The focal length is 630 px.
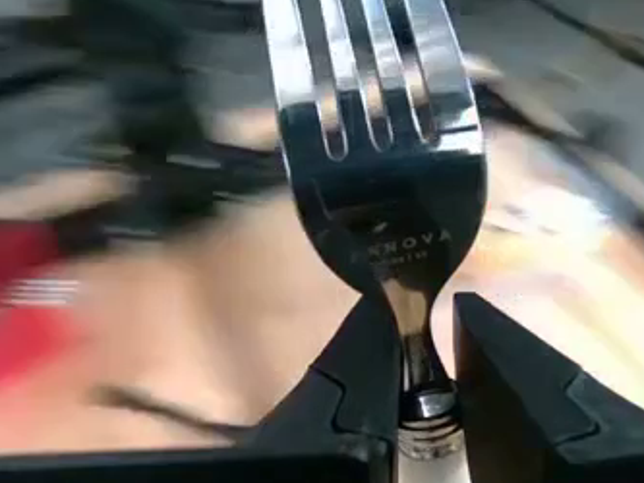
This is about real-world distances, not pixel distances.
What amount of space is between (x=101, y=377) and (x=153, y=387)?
0.05 m

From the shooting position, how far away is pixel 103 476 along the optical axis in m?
0.04

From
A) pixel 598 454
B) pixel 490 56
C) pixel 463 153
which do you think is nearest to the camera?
pixel 598 454

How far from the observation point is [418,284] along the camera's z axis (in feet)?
0.31

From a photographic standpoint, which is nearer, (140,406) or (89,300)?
(140,406)

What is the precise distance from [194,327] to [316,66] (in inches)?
18.76

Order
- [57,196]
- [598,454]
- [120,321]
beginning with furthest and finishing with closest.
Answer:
[57,196] → [120,321] → [598,454]

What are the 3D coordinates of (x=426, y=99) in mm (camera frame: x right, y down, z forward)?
(15, -21, 90)

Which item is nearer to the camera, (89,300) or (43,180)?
(89,300)

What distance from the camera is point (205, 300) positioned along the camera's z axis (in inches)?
22.48

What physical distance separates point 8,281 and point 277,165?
11.00 inches

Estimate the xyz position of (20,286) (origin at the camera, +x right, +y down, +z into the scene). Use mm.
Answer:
(-276, 41, 604)

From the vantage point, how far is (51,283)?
0.53 meters

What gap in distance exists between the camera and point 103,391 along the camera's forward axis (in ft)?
1.69

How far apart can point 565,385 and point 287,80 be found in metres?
0.06

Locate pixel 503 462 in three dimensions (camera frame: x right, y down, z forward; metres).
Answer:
(0.021, 0.025, 0.071)

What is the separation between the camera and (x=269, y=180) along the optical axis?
2.180ft

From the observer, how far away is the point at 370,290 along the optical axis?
0.09m

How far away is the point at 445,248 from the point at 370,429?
0.04m

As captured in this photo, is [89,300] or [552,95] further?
[552,95]

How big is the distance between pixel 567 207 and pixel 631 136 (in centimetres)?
176.4

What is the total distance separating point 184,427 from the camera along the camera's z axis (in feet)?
1.55

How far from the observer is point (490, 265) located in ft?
1.62
